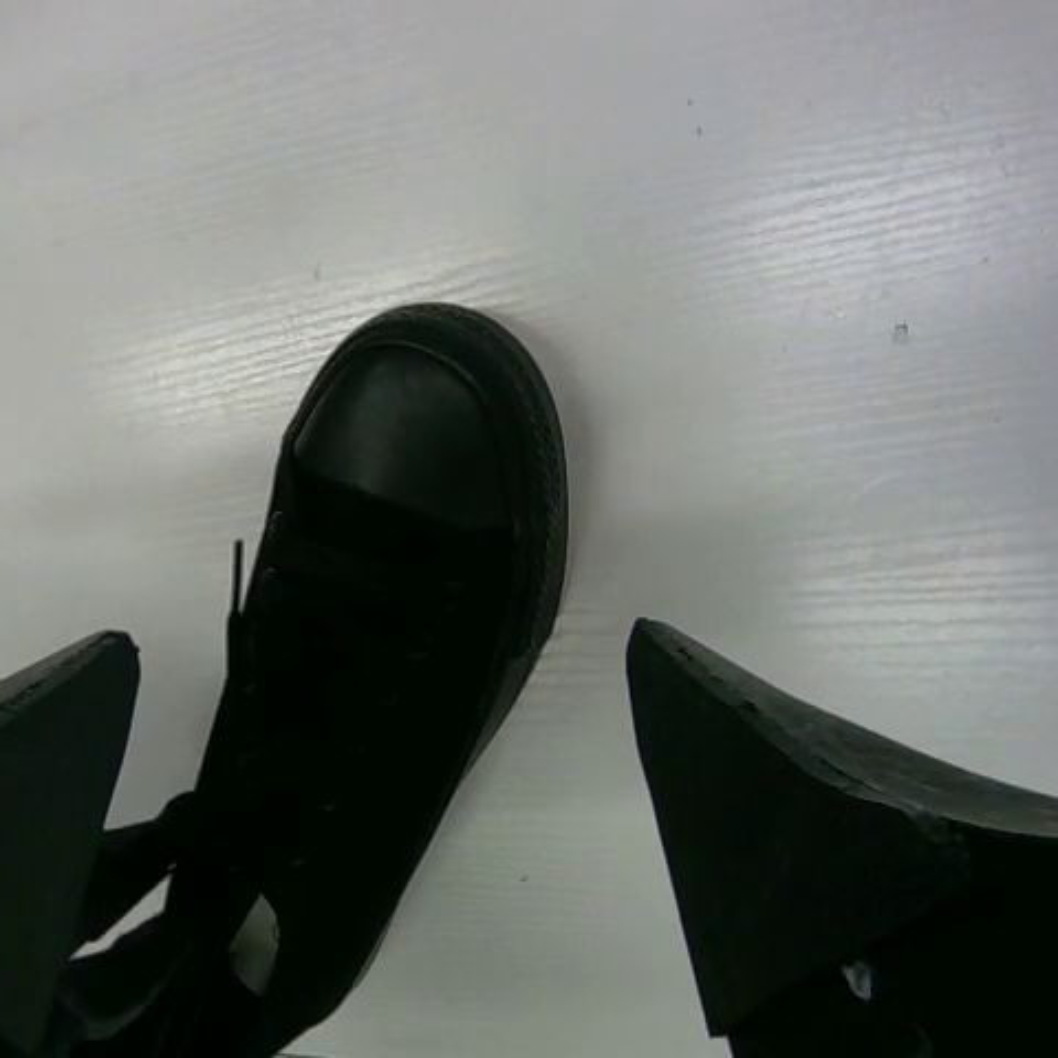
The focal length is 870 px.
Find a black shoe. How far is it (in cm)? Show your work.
Position in the image: (389, 633)
Edges: (232, 653), (494, 730)
Apparent span = √((494 - 232)² + (730 - 653)²) = 273 px
True span ≈ 8.0 cm
Distance from the camera = focal length · true span / apparent span = 870 · 8.0 / 273 = 25.5 cm
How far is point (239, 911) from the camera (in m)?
0.265
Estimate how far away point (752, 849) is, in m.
0.096
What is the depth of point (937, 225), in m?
0.222
